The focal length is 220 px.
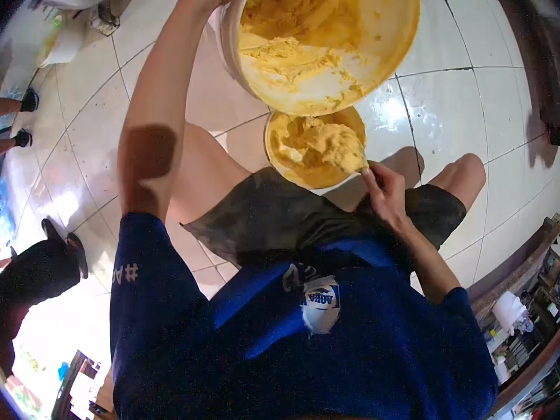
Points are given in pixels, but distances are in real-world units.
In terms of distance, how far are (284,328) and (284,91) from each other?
357 millimetres

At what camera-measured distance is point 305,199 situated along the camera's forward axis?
1.472ft

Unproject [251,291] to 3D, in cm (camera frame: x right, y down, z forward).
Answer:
(-3.4, 9.8, 25.0)

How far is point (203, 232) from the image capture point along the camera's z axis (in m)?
0.323

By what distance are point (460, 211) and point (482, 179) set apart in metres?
0.125

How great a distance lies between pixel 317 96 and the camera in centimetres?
35.5

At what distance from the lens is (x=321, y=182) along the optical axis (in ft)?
1.729

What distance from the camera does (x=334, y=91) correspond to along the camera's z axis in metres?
0.357

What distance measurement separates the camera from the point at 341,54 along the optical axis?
35.7 cm

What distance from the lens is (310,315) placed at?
0.220 metres

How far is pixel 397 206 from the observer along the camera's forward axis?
351mm

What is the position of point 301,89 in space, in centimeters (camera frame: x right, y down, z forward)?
(3.8, -22.4, 35.9)

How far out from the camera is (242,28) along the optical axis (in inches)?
13.80

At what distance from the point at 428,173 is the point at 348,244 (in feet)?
1.618

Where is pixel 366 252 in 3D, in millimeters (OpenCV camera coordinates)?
(162, 82, 385)
